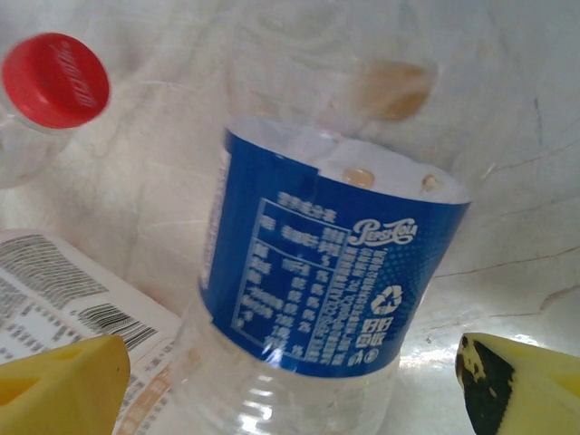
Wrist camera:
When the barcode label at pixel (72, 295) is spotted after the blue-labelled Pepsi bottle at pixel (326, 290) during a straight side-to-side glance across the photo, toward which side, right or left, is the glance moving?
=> left
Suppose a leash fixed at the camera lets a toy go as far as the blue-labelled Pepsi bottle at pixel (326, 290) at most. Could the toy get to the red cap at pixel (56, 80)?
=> no
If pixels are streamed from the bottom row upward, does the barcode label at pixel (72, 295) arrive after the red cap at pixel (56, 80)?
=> no
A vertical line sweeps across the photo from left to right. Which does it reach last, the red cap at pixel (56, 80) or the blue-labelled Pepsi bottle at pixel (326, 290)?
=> the blue-labelled Pepsi bottle
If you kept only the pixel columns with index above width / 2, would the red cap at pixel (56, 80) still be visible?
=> no
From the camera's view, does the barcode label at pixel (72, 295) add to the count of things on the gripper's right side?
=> no
